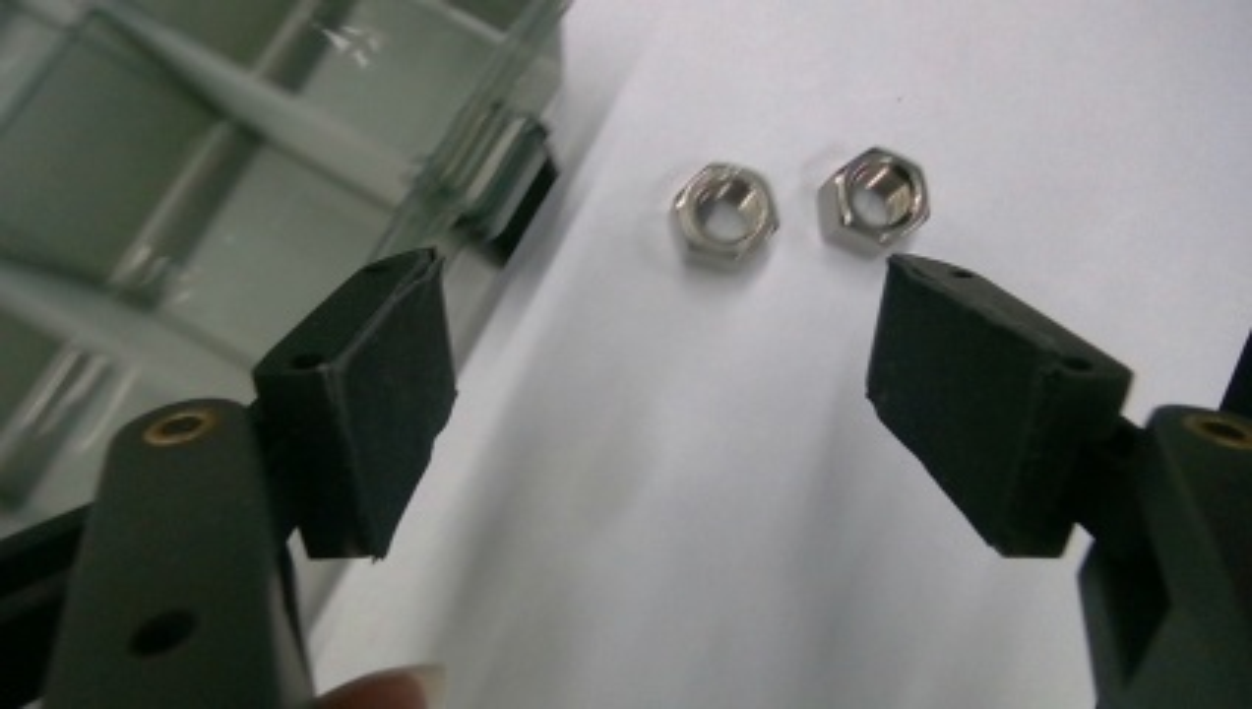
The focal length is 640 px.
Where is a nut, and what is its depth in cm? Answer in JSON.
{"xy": [724, 184], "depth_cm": 14.2}
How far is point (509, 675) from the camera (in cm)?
13.6
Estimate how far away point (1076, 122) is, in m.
0.159
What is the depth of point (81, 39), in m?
0.147
